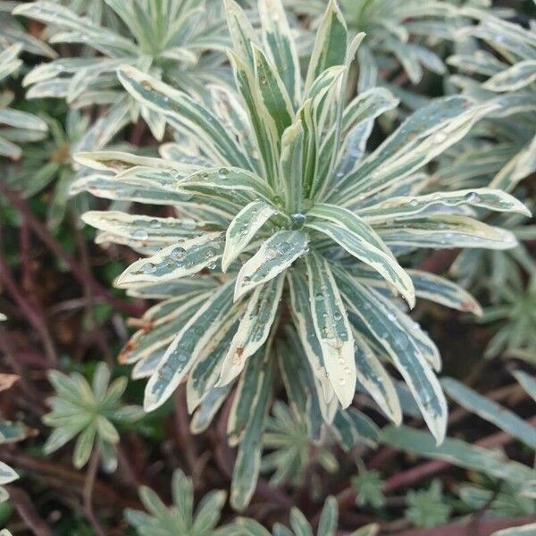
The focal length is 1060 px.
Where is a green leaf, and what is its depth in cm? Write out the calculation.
Location: (438, 202)
Edge pixels: (357, 213), (520, 202)
Size in pixels = sqrt((520 - 357)^2 + (213 - 202)^2) = 163 px
Physical size: about 5.8 cm
Distance = focal length * physical size / size in pixels = 1060 * 5.8 / 163 = 37.7 cm
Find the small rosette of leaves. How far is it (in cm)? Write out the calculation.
Location: (87, 414)
Edge pixels: (87, 462), (97, 364)
Size in pixels = sqrt((97 - 87)^2 + (462 - 364)^2) = 99 px
Physical size: about 4.3 cm
Distance = focal length * physical size / size in pixels = 1060 * 4.3 / 99 = 46.0 cm
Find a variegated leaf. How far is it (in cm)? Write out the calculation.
Location: (399, 351)
Edge pixels: (340, 272), (444, 435)
Size in pixels = sqrt((444 - 340)^2 + (435 - 272)^2) = 193 px
Physical size: about 7.1 cm
Distance = focal length * physical size / size in pixels = 1060 * 7.1 / 193 = 39.0 cm
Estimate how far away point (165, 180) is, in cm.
38.3
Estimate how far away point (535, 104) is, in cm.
48.2
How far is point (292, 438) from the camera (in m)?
0.54
